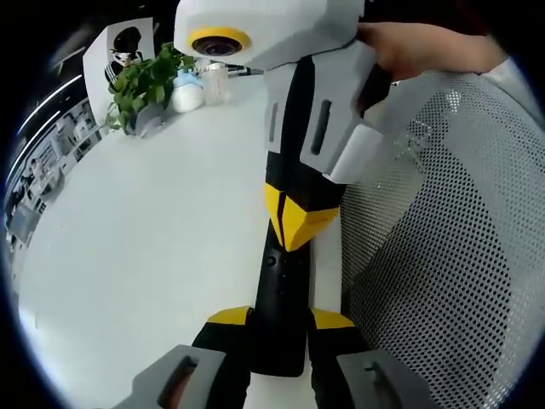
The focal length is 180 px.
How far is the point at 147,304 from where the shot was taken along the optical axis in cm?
12.2

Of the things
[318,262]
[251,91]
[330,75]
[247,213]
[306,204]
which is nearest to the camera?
[330,75]

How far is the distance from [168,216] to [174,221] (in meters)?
0.01

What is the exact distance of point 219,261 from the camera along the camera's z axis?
0.16 metres

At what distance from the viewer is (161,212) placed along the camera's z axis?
19.1 centimetres

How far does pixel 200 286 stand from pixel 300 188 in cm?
12.1

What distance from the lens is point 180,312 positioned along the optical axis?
12.3 centimetres

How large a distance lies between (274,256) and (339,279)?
0.06 metres

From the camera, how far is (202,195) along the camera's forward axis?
0.21m

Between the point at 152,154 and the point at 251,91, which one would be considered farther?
the point at 251,91

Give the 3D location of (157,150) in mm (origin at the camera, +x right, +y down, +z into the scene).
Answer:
(-265, -147, 298)

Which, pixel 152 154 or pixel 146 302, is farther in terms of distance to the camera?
pixel 152 154

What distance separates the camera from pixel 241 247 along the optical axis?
0.17 metres

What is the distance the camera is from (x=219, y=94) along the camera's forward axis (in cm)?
43.0

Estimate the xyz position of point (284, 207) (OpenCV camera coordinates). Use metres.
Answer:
(0.002, -0.007, 0.107)

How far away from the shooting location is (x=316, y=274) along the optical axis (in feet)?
0.47

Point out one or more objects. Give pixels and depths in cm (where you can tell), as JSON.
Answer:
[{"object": "potted plant", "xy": [146, 82]}, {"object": "remote control", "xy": [279, 298], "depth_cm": 11.9}, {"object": "counter", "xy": [154, 239], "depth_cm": 16.7}]

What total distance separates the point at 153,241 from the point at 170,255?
3.4 centimetres
